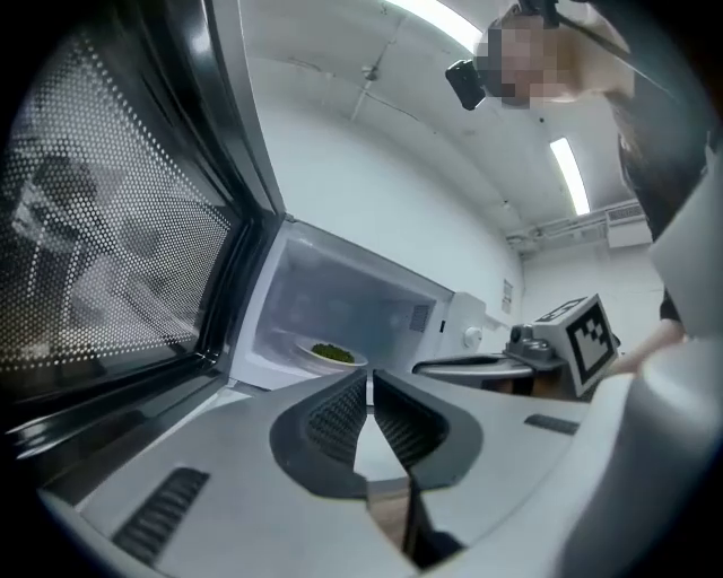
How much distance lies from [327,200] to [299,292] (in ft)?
4.05

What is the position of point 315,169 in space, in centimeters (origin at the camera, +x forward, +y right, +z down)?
(136.7, -44.3, -110.3)

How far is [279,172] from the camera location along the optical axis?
125.1cm

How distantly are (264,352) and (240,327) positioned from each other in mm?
89

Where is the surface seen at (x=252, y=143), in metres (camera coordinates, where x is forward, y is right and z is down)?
(0.087, -0.080, -0.104)

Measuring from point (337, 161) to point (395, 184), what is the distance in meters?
0.66

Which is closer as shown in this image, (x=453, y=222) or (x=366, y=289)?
(x=366, y=289)

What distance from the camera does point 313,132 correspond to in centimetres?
136.9

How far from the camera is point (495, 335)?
89.48 inches

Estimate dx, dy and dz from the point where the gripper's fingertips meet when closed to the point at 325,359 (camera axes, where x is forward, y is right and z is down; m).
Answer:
(0.162, -0.071, 0.067)

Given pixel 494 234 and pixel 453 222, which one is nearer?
pixel 453 222

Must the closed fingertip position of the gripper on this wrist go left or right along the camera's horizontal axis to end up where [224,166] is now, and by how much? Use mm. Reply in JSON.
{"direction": "left", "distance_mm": 100}

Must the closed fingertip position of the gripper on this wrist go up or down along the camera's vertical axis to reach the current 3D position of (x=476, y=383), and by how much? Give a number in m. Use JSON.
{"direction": "down", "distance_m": 0.022}

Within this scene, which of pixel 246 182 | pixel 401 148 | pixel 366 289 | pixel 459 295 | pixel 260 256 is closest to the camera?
pixel 246 182

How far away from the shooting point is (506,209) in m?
1.96

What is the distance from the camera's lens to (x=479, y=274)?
6.814ft

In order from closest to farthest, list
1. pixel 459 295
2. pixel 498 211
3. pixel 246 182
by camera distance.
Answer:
pixel 246 182 < pixel 459 295 < pixel 498 211

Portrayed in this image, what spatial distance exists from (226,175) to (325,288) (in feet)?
1.34

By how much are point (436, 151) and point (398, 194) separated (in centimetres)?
89.1

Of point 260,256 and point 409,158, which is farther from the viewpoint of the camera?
point 409,158

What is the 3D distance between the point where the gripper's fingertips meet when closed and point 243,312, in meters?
0.17

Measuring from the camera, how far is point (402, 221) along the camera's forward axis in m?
1.66

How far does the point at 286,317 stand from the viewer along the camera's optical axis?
447mm

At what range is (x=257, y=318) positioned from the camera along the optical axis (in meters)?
0.21

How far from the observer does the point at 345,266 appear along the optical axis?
27.5 cm

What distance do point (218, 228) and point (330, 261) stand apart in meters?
0.17

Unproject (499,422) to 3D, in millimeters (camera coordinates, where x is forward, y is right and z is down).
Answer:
(41, 48, 48)
